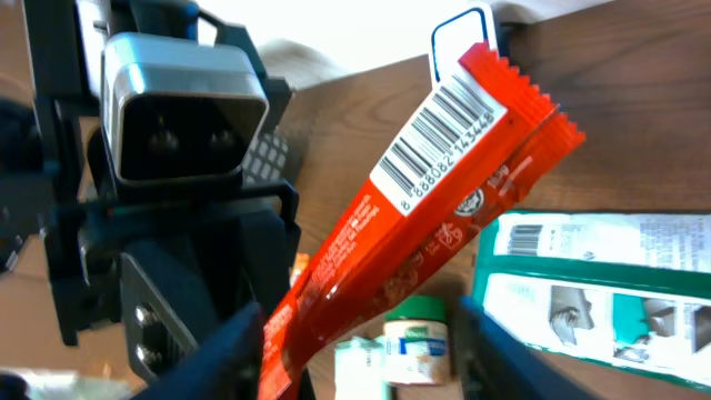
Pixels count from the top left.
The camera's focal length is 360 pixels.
Should a gripper that must stay clear of the barcode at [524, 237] avoid moving left from the jar, as seen by the camera?
no
Could the gripper sweep through the whole left half of the photo and hit the barcode?
no
Should a hand pushing the jar toward the gripper rest on its right side, camera's view?
yes
If you slide a card upward over the picture from the bottom, which of the barcode or the packet at [482, 111] disappears later?
the packet
